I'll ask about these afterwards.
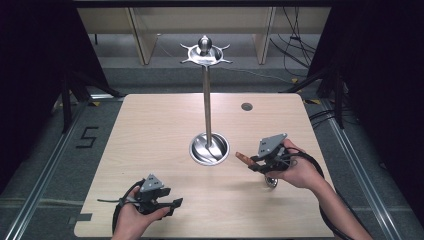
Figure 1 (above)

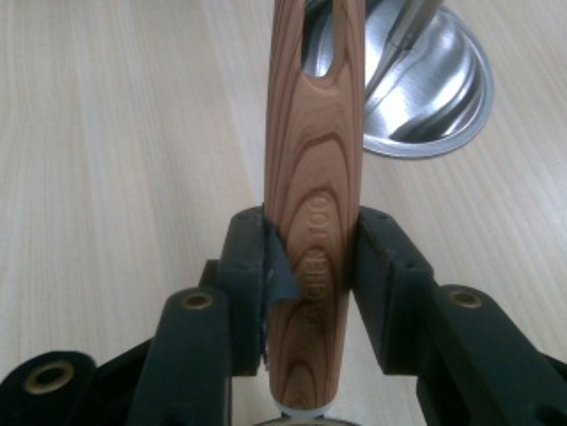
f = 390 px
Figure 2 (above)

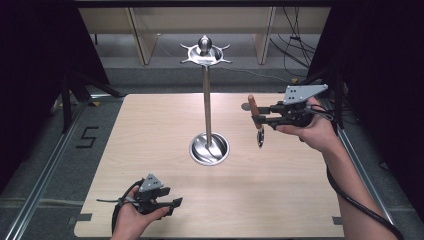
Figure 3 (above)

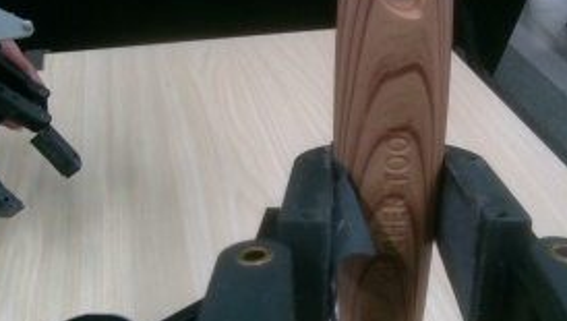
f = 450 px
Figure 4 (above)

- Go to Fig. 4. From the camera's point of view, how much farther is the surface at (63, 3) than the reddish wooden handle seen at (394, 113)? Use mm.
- 961 millimeters more distance.
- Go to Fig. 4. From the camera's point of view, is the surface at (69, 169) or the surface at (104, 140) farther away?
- The farther one is the surface at (104, 140).
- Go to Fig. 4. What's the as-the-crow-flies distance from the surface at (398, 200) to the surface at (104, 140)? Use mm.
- My estimate is 439 millimeters.
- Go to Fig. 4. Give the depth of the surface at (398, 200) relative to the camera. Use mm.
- Roughly 90 millimeters from the viewpoint.
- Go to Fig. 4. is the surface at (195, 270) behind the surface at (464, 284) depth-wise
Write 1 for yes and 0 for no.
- 1
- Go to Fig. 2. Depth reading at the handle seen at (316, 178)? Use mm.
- About 86 millimeters from the camera.
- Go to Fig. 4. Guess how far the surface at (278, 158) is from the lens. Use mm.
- Approximately 460 millimeters.
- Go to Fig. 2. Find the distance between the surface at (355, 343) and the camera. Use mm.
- Looks like 190 millimeters.
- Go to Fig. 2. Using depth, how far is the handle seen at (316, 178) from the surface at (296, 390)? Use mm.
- It's about 60 millimeters.
